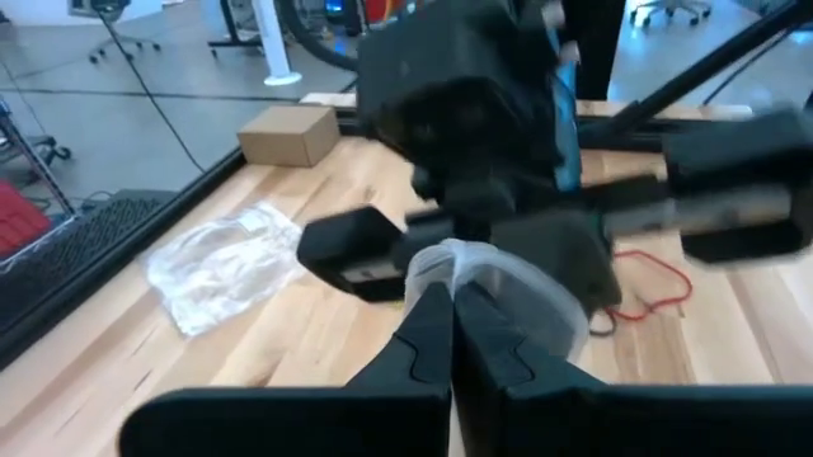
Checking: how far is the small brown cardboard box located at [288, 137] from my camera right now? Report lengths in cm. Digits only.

56.3

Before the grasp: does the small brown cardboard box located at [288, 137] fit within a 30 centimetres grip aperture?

Yes.

